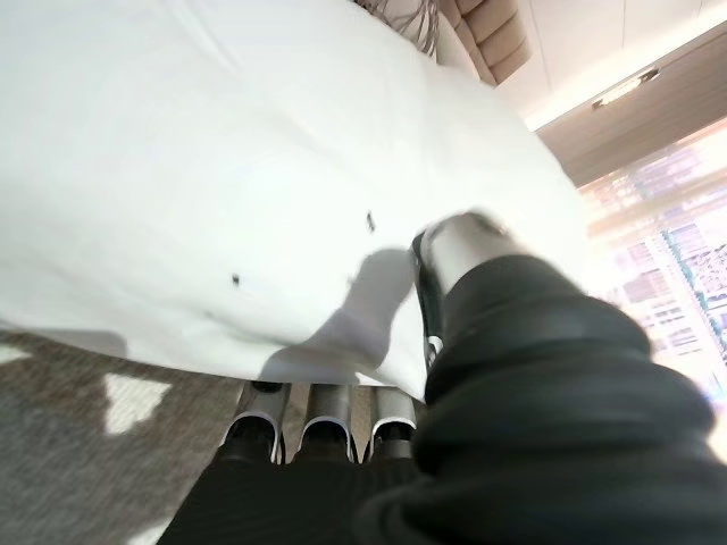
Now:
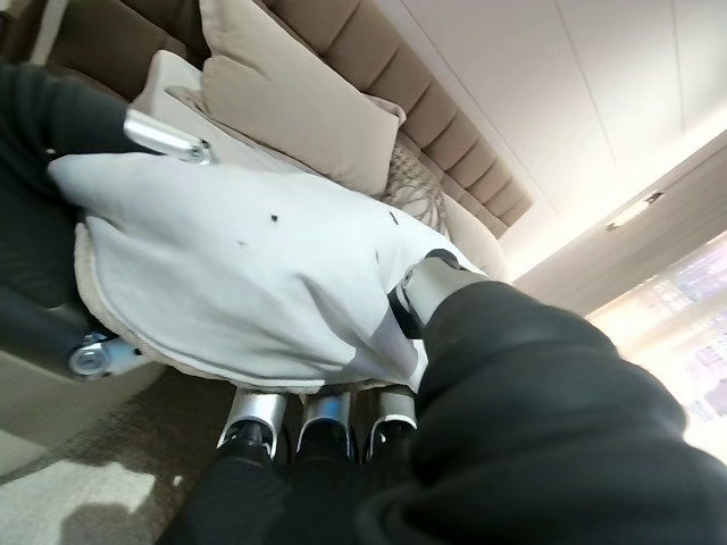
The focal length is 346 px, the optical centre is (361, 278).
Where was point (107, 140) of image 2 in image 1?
out of view
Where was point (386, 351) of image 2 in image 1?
moved
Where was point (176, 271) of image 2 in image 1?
out of view
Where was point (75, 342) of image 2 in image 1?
out of view
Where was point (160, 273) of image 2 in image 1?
out of view
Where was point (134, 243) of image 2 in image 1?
out of view
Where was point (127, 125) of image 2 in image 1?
out of view
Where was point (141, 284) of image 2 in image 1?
out of view
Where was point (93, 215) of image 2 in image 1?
out of view
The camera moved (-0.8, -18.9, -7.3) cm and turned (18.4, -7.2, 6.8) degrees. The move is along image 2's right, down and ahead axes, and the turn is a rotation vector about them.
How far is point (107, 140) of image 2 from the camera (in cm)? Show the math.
Same point in image 1: out of view, so can't triangulate
Depth by eye ≈ 11.4 cm
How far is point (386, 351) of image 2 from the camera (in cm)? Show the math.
Same point in image 1: it moved, so can't triangulate
Depth by eye ≈ 11.2 cm
